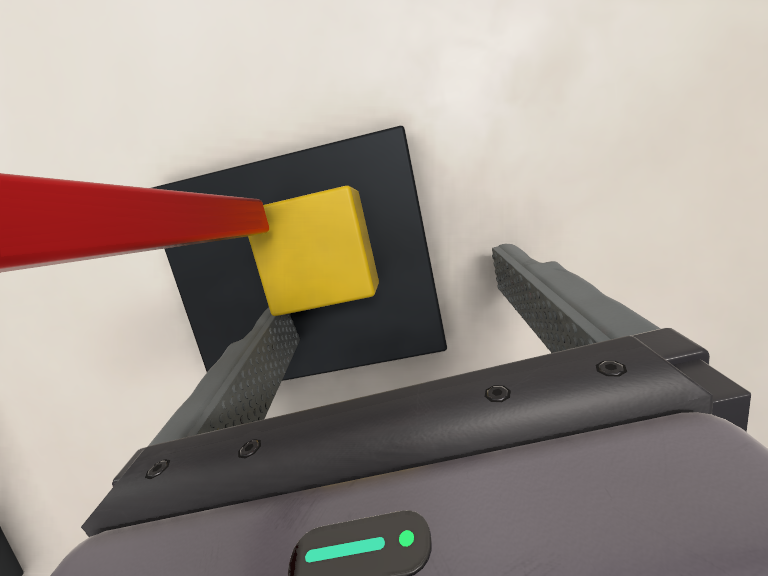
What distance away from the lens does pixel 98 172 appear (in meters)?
0.197

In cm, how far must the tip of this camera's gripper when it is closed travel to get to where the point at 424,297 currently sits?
1.8

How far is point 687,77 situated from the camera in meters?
0.172

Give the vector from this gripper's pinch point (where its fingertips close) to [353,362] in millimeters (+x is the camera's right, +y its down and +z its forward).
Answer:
(-21, 38, 11)

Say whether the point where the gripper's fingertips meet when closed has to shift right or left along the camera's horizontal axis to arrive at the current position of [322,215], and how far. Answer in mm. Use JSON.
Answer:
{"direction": "left", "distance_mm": 30}

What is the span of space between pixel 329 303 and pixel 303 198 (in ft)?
0.156

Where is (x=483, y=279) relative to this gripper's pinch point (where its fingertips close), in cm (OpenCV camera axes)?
(5.3, -0.9, 1.2)

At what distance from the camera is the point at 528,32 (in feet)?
0.562

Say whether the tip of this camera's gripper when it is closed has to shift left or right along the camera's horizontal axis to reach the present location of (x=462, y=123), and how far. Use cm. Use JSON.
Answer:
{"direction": "right", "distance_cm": 3.7}

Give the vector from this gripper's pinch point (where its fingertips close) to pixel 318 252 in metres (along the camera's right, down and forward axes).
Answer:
(-0.033, -0.020, -0.031)

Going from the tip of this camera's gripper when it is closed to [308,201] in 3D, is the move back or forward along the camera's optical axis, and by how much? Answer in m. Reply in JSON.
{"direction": "back", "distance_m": 0.036}

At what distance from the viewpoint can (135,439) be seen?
233 millimetres

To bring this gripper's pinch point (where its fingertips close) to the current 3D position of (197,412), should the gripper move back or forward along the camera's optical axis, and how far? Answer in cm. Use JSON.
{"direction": "back", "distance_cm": 7.7}

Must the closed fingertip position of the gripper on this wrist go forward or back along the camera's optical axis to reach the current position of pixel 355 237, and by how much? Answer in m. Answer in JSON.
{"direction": "back", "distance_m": 0.034}

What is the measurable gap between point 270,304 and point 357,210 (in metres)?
0.059

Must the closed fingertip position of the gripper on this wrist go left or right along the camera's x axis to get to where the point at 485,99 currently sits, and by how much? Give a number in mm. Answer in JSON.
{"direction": "right", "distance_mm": 48}

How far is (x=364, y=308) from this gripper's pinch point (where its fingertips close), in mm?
16

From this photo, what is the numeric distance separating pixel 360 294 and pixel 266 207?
0.056m

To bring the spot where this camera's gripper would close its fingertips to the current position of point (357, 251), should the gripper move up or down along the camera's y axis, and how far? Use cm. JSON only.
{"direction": "up", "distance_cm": 2.0}

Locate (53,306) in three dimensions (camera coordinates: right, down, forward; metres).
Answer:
(-0.204, 0.011, 0.216)
